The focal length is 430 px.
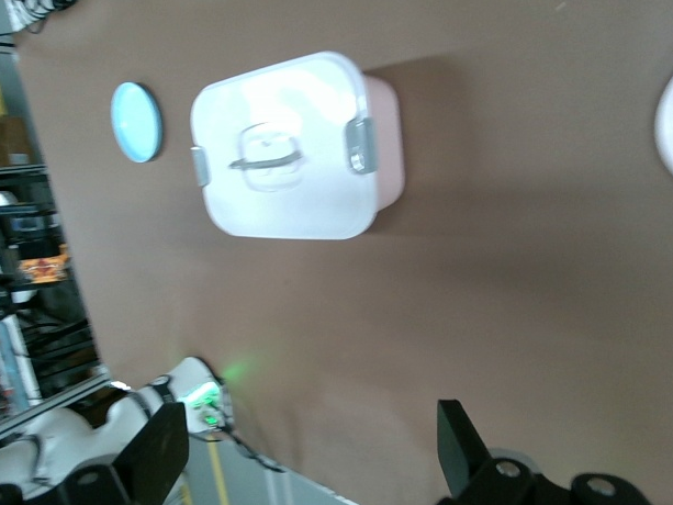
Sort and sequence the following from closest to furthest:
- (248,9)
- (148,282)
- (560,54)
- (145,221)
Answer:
(560,54) → (248,9) → (145,221) → (148,282)

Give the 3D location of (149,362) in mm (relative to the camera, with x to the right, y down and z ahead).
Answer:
(-606, 359, 1379)

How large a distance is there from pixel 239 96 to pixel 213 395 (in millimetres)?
809

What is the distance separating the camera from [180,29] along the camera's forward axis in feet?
2.881

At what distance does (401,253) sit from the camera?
0.709 m

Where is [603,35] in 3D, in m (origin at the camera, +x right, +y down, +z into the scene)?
(0.304, -0.247, 0.476)

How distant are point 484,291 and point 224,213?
17.10 inches

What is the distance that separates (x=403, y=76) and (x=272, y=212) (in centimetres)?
28.0

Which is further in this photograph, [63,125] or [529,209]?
[63,125]

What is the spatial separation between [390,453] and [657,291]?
0.566 metres

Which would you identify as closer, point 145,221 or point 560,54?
point 560,54

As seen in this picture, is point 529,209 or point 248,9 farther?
point 248,9

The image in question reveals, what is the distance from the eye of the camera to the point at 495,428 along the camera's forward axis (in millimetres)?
688

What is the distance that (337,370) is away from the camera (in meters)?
0.871

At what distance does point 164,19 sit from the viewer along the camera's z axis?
2.953ft

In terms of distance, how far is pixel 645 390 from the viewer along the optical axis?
544 mm

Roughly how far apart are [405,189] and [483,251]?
0.507 feet

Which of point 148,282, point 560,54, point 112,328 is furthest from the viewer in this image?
point 112,328

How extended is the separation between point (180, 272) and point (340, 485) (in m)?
0.658

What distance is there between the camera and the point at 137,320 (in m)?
1.350

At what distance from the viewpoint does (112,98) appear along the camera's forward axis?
1.099m

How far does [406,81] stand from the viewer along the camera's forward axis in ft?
2.056

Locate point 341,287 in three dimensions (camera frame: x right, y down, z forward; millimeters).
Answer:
(11, 66, 806)
